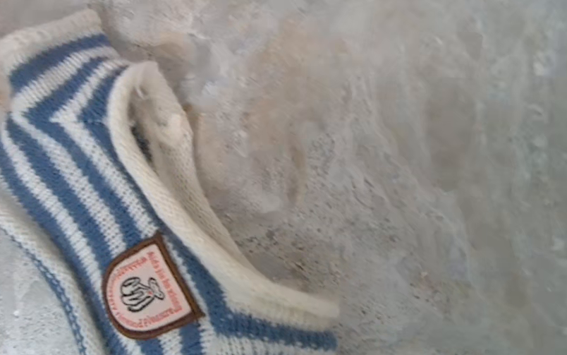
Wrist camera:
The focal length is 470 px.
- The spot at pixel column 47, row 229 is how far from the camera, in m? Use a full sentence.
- Along the camera's viewing axis, the spot at pixel column 47, row 229 is 0.19 meters out.
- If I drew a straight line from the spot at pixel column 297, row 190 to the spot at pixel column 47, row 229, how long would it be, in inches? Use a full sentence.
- The 3D distance between the spot at pixel column 297, row 190 and the spot at pixel column 47, row 229 comes to 4 inches.
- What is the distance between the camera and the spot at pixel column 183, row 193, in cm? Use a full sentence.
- The estimated depth of the spot at pixel column 183, row 193 from the camera is 19 centimeters.
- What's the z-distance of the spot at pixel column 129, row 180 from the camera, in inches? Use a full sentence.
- The camera sees the spot at pixel column 129, row 180 at a depth of 7 inches.
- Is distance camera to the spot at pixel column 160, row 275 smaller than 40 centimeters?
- Yes
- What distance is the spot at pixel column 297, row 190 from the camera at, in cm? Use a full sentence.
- The camera is separated from the spot at pixel column 297, row 190 by 20 centimeters.
